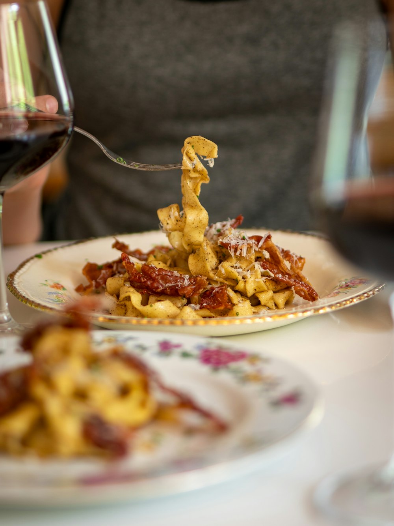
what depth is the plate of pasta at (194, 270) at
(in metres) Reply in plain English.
Relative to the camera, the plate of pasta at (194, 270) sits at a depth of 0.648 m.
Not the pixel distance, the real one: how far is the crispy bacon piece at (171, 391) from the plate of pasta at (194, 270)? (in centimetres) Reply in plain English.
The real-world distance between the crispy bacon piece at (171, 391) and the plate of pasta at (194, 270) is approximately 20.7 cm.
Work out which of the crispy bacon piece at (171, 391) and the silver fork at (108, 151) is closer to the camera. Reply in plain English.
Of the crispy bacon piece at (171, 391) and the silver fork at (108, 151), the shallower in depth is the crispy bacon piece.
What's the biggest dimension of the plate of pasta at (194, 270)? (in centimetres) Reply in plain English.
The true length of the plate of pasta at (194, 270), not its pixel size, is 26.6 cm.
